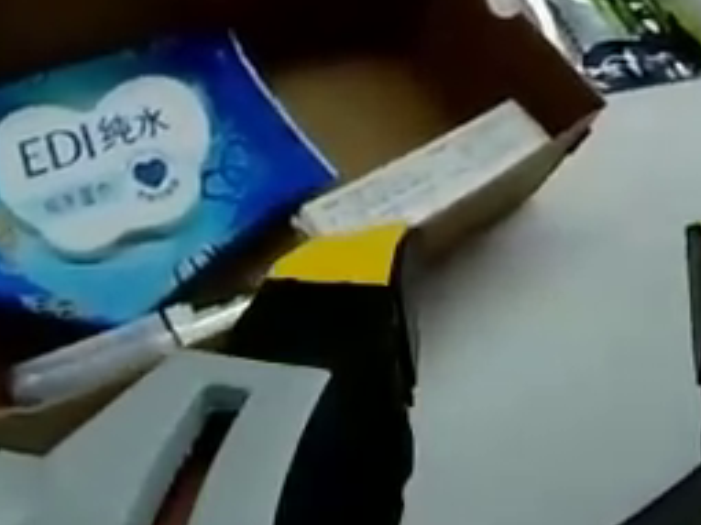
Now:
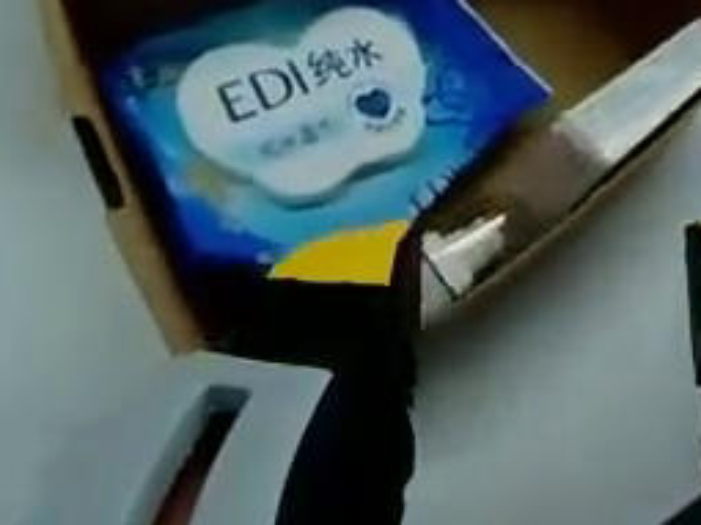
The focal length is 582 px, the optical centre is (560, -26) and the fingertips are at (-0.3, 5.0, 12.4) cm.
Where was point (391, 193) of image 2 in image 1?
[159, 261]
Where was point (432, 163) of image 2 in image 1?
[197, 237]
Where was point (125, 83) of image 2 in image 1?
out of view
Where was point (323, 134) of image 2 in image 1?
[99, 197]
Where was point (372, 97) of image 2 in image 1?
[150, 166]
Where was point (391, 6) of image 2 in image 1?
[192, 76]
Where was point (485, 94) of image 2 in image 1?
[264, 172]
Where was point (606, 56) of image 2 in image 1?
[402, 138]
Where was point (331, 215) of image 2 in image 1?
[103, 272]
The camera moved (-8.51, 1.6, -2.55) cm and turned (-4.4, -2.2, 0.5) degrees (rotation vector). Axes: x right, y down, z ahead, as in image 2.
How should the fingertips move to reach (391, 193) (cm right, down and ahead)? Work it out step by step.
Match in image 1: (159, 261)
Lens distortion: too large to triangulate
Estimated depth ≈ 20.5 cm
Right of the camera ≈ -6.5 cm
Down from the camera ≈ 8.4 cm
Offset = (right, down, depth) − fingertips = (-6.5, 8.4, 20.5) − (-0.3, 5.0, 12.4) = (-6.2, 3.4, 8.1) cm
Between the fingers? no
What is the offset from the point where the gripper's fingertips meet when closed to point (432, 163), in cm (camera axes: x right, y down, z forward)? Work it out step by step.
Match in image 1: (197, 237)
Lens distortion: too large to triangulate
Estimated depth ≈ 22.2 cm
Right of the camera ≈ -5.1 cm
Down from the camera ≈ 7.6 cm
Offset = (right, down, depth) − fingertips = (-5.1, 7.6, 22.2) − (-0.3, 5.0, 12.4) = (-4.8, 2.6, 9.8) cm
Between the fingers? no
